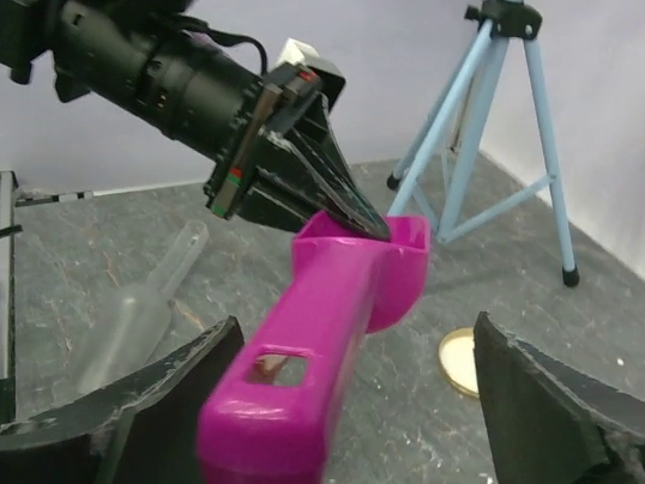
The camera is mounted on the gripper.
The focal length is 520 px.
Query: How far do the arm's fingertips sit from the magenta plastic scoop (cm)? Roughly is fine. Don't use digits.
Result: seven centimetres
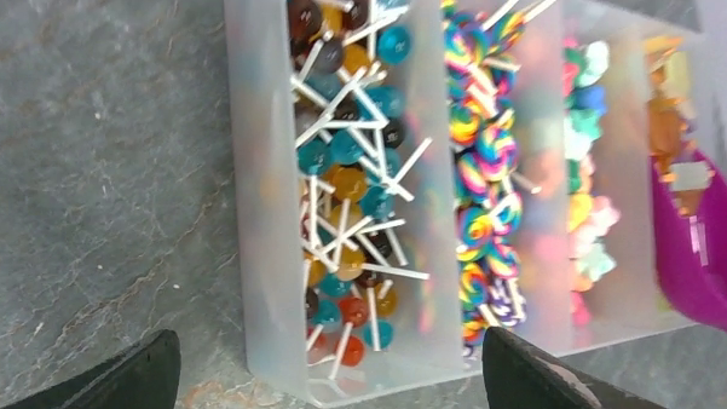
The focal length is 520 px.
Query: How far do the arm's fingertips sit from the magenta plastic scoop (cm)? Roughly is fine. Don't use digits.
Result: twenty-eight centimetres
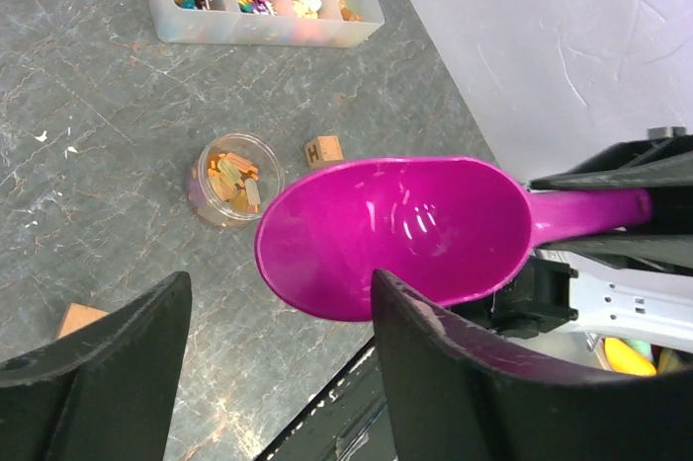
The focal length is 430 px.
Query: How far do the arm's fingertips sit from the magenta plastic scoop (cm)? Roughly is fine. Don't use digits.
Result: eight centimetres
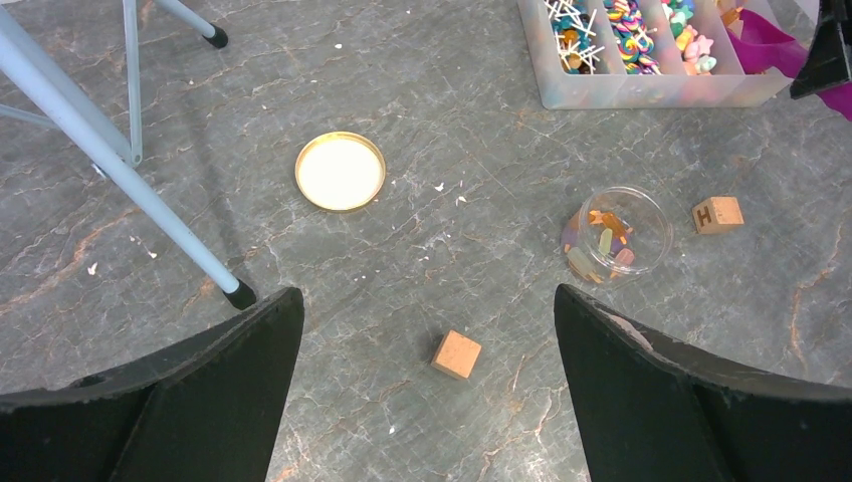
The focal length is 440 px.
Query: How far do the arm's fingertips sit from the round gold lid (cm)? Roughly is fine. Don't use digits.
Result: thirty-one centimetres
